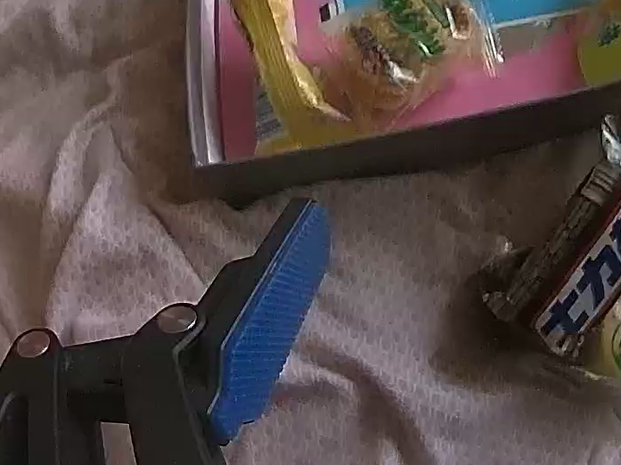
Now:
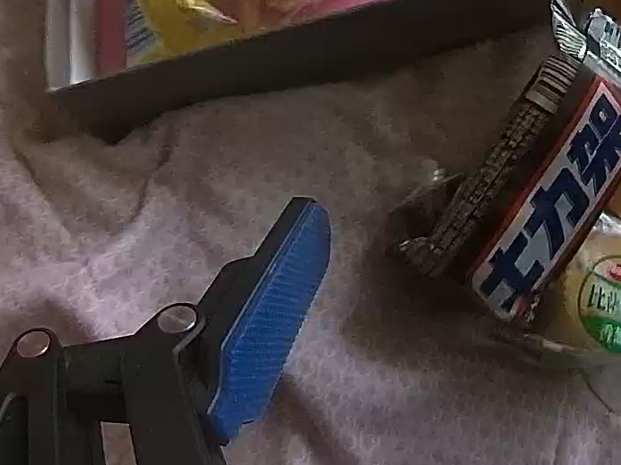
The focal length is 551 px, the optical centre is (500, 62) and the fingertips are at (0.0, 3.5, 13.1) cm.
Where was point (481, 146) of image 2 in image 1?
[544, 227]
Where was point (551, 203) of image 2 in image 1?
[597, 269]
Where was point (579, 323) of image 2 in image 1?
[612, 360]
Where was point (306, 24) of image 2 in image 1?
[411, 129]
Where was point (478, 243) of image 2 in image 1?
[542, 297]
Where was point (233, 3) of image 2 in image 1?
[346, 103]
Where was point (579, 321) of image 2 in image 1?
[612, 358]
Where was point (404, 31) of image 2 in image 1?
[486, 136]
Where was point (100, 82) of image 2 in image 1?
[239, 163]
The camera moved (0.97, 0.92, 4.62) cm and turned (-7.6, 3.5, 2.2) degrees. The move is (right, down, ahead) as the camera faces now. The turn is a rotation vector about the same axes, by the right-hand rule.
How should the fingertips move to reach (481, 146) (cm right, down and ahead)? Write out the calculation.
In image 1: (544, 227)
Lens distortion: too large to triangulate
Depth: about 15.5 cm
Right of the camera = (x - centre x) * depth / focal length = (481 - 500) * 15.5 / 551 = -0.5 cm
Down from the camera = (y - centre y) * depth / focal length = (146 - 62) * 15.5 / 551 = 2.4 cm
From the fingertips = (right, down, depth) - fingertips = (-0.5, 2.4, 15.5) - (0.0, 3.5, 13.1) = (-0.5, -1.1, 2.4) cm
If I closed now, would that point be between the fingertips? no
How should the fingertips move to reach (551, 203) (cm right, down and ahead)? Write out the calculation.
In image 1: (597, 269)
Lens distortion: too large to triangulate
Depth: about 11.5 cm
Right of the camera = (x - centre x) * depth / focal length = (551 - 500) * 11.5 / 551 = 1.1 cm
Down from the camera = (y - centre y) * depth / focal length = (203 - 62) * 11.5 / 551 = 2.9 cm
From the fingertips = (right, down, depth) - fingertips = (1.1, 2.9, 11.5) - (0.0, 3.5, 13.1) = (1.1, -0.6, -1.6) cm
If I closed now, would that point be between the fingertips? yes
